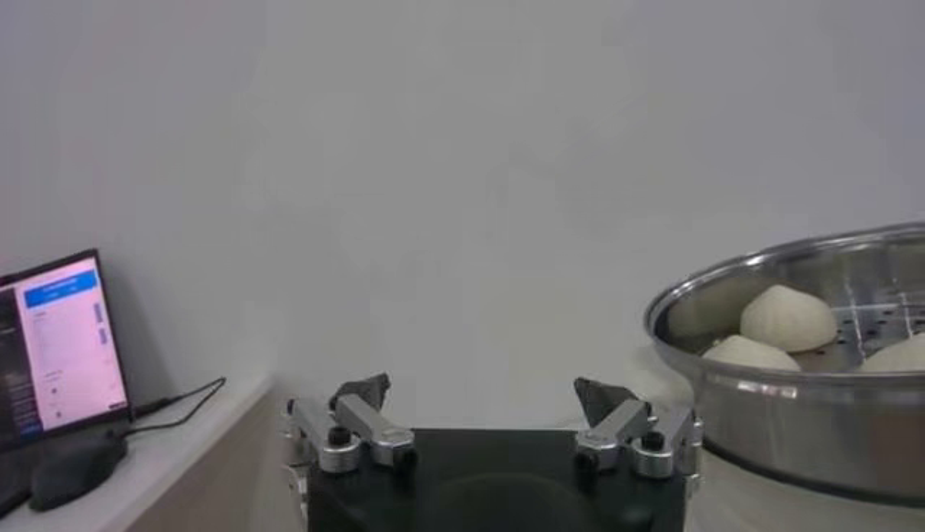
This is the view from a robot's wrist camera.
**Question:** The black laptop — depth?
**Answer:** approximately 0.662 metres

